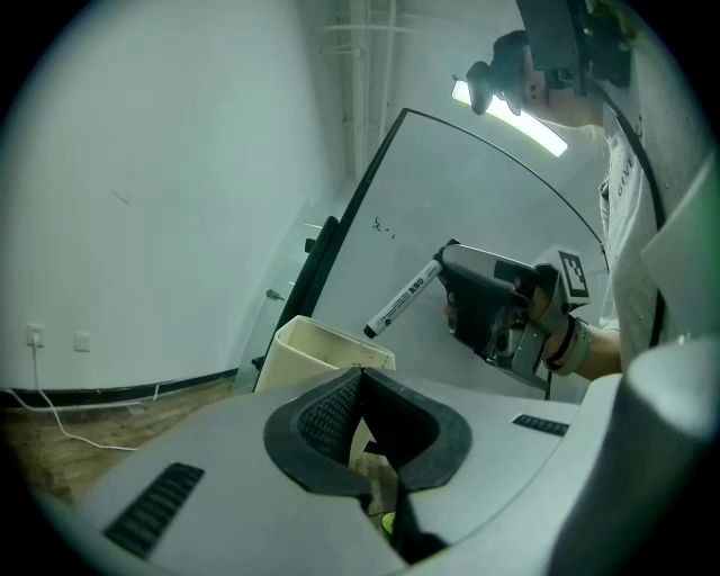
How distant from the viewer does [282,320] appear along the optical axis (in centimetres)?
23.7

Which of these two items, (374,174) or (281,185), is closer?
(374,174)

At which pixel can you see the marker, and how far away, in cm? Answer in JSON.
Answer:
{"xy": [404, 303], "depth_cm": 17.7}

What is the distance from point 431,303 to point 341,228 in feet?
0.662

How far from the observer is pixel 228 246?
1.205 meters

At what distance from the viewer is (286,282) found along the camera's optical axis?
1999 mm

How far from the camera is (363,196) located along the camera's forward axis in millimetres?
312

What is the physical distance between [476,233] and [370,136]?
2.805m

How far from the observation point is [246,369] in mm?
1681

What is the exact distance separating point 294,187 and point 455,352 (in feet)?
6.872

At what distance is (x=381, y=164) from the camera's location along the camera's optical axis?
0.342 meters

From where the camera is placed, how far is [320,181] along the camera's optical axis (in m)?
2.097

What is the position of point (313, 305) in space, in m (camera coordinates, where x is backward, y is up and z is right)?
(-0.255, -0.029, -0.071)

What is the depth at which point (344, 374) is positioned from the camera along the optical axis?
0.096 m

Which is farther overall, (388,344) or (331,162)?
(331,162)

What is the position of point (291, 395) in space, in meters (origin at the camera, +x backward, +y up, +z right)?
(-0.071, -0.053, -0.033)

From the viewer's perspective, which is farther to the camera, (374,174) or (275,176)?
(275,176)

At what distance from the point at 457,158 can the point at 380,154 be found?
0.243m
